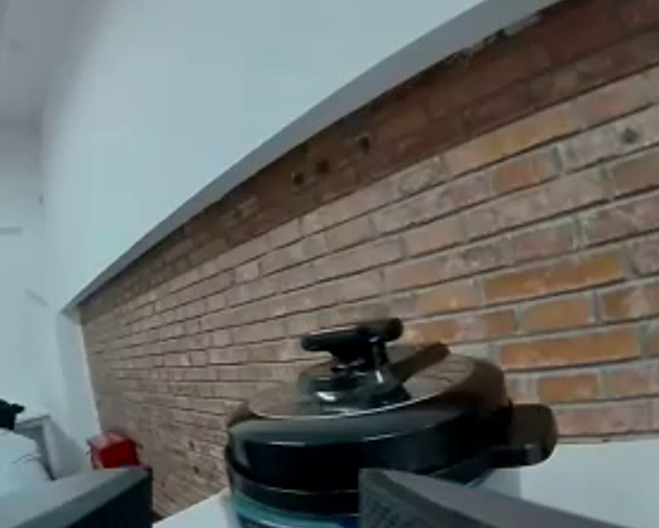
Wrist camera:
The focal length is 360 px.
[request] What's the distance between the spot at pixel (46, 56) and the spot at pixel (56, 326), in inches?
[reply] About 79.1 inches, straight-line.
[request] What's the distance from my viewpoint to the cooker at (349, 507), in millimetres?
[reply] It's roughly 189 millimetres from the lens.
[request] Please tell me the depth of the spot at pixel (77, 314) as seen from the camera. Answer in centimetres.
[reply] About 224.8 centimetres.
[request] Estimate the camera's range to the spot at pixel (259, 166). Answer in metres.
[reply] That's 0.873 metres.
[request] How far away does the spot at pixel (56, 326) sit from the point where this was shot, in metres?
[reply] Around 2.119 metres.
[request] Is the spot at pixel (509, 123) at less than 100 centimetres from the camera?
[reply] Yep
